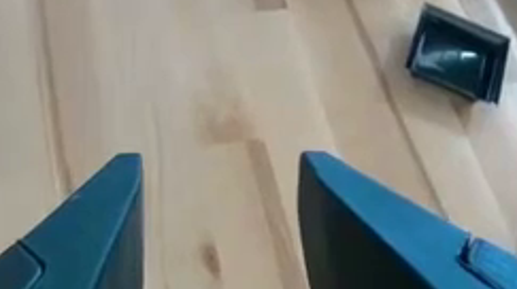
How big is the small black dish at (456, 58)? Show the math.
Real span: about 6.1 cm
Edge pixels: (413, 37), (502, 73)
Span in pixels = sqrt((502 - 413)^2 + (73 - 37)^2) = 96 px
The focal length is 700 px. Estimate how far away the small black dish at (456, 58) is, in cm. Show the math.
Distance from the camera = focal length * real span / span in pixels = 700 * 6.1 / 96 = 44.5 cm
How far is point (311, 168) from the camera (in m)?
0.099
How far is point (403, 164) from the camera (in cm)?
41.8
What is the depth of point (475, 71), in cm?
45.4
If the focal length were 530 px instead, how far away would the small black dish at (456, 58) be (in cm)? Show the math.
Distance from the camera = focal length * real span / span in pixels = 530 * 6.1 / 96 = 33.7 cm
